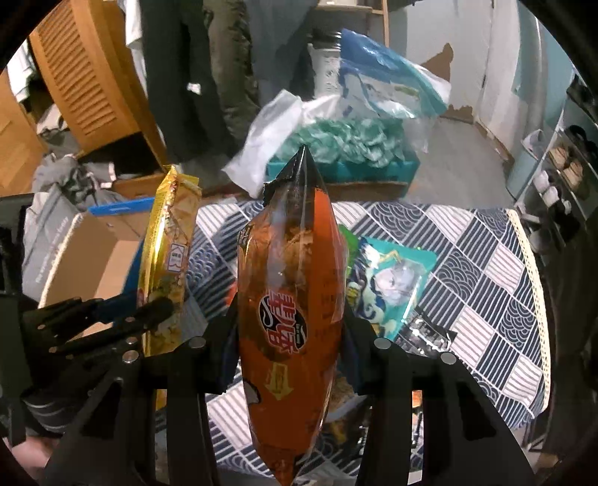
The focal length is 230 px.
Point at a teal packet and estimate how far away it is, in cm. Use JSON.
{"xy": [392, 280], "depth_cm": 23.0}
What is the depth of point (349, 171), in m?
0.461
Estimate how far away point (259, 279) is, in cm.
8.8
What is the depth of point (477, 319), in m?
0.248
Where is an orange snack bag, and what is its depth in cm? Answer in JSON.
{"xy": [292, 299], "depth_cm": 8.4}
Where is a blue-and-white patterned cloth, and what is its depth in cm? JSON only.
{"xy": [486, 269], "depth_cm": 28.1}
